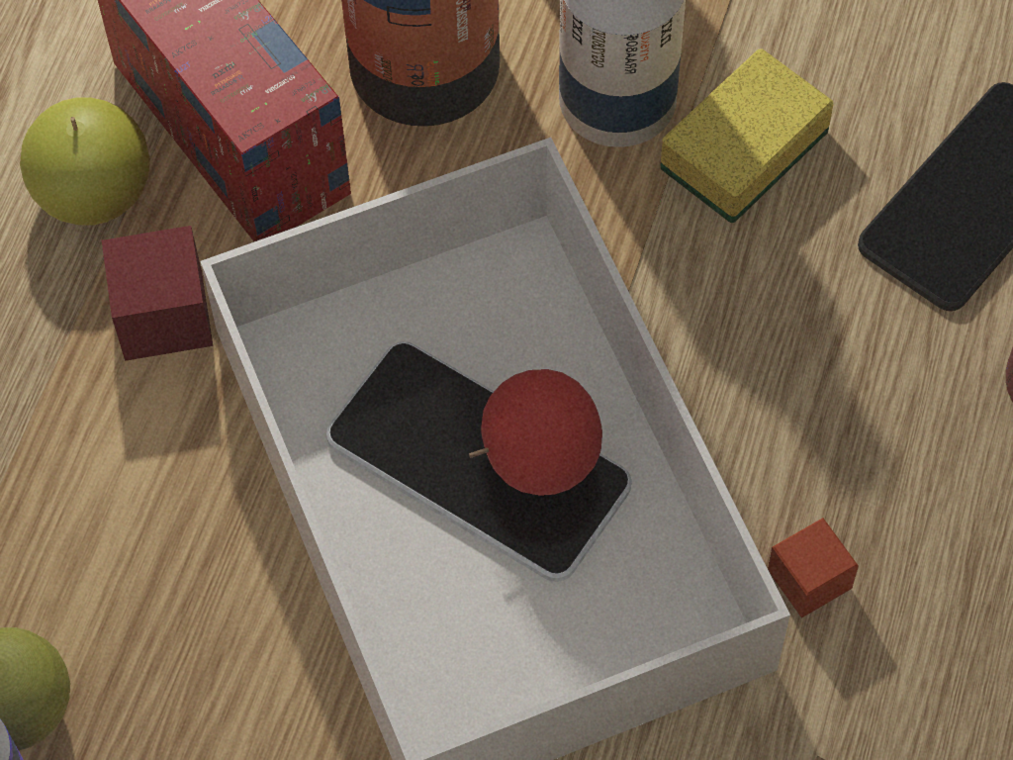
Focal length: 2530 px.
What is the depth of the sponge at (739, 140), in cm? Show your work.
Real size ≈ 9.1 cm
Edges: (689, 189), (803, 79)
Size in the image = sqrt((803 - 689)^2 + (189 - 79)^2) = 158 px
Distance from the camera = focal length * real size / size in the image = 2530 * 9.1 / 158 = 145.7 cm
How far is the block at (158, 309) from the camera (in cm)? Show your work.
Real size ≈ 6.8 cm
Edges: (146, 232), (166, 353)
Size in the image = sqrt((166 - 146)^2 + (353 - 232)^2) = 123 px
Distance from the camera = focal length * real size / size in the image = 2530 * 6.8 / 123 = 139.9 cm
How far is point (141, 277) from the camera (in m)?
1.36
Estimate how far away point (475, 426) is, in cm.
135.5
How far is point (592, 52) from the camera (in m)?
1.37
